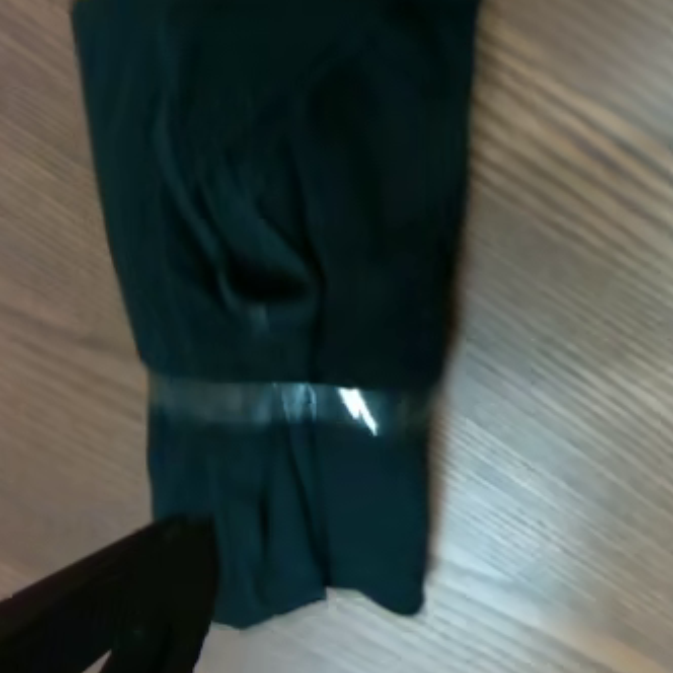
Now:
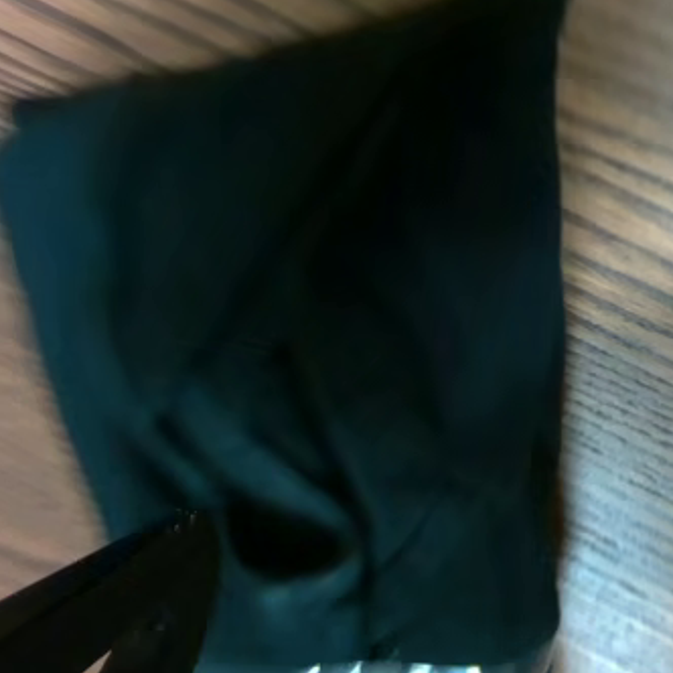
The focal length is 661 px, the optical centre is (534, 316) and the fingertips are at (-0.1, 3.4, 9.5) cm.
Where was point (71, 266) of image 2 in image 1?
[142, 82]
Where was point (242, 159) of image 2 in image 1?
[275, 27]
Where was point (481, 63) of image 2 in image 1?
out of view
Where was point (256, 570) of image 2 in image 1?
[244, 302]
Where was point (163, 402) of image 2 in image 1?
[200, 176]
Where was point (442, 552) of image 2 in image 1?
[371, 305]
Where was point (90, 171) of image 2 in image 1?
[171, 20]
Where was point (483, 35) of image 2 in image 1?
out of view
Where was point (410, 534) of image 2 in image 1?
[351, 289]
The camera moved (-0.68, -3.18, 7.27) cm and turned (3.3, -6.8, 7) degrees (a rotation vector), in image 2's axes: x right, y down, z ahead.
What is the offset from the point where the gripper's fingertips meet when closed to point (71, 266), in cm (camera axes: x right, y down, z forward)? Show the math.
In image 1: (142, 82)
Lens distortion: small
Corrected for the turn = (142, 82) rotated by (-3.3, 6.8, -7) degrees = (226, 178)
Shift in x = 226 - 71 = 155 px
Pixels from centre = 226 - 534 = -308 px
Depth = (focal length * move right - pixels from centre * move ahead) / shift = (661 * (-0.68) - (-308) * 7.27) / 155 = (-449.48 - (-2239.16)) / 155 = 1789.68 / 155 = 11.5 cm
Right of the camera = (x - centre x) * depth / focal length = (71 - 534) * 11.5 / 661 = -8.1 cm
Down from the camera = (y - centre y) * depth / focal length = (266 - 316) * 11.5 / 661 = -0.9 cm
Offset = (right, down, depth) - fingertips = (-8.1, -0.9, 11.5) - (-0.1, 3.4, 9.5) = (-8.0, -4.3, 2.0) cm
Between the fingers? no
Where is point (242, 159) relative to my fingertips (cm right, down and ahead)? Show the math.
In image 1: (275, 27)
Lens distortion: small
Corrected for the turn = (275, 27) rotated by (-3.3, 6.8, -7) degrees = (338, 108)
Shift in x = 338 - 242 = 96 px
Pixels from centre = 338 - 534 = -196 px
Depth = (focal length * move right - pixels from centre * move ahead) / shift = (661 * (-0.68) - (-196) * 7.27) / 96 = (-449.48 - (-1424.92)) / 96 = 975.44 / 96 = 10.2 cm
Right of the camera = (x - centre x) * depth / focal length = (242 - 534) * 10.2 / 661 = -4.5 cm
Down from the camera = (y - centre y) * depth / focal length = (159 - 316) * 10.2 / 661 = -2.4 cm
Offset = (right, down, depth) - fingertips = (-4.5, -2.4, 10.2) - (-0.1, 3.4, 9.5) = (-4.4, -5.8, 0.7) cm
Between the fingers? no
